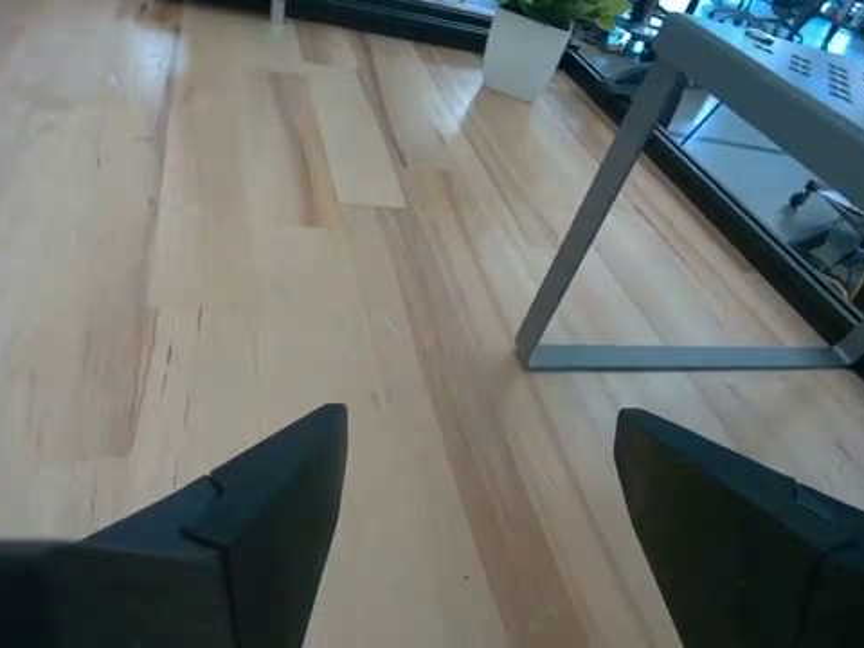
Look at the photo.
The small grey metal stand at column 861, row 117 sits 111 mm from the gripper's fingertips.
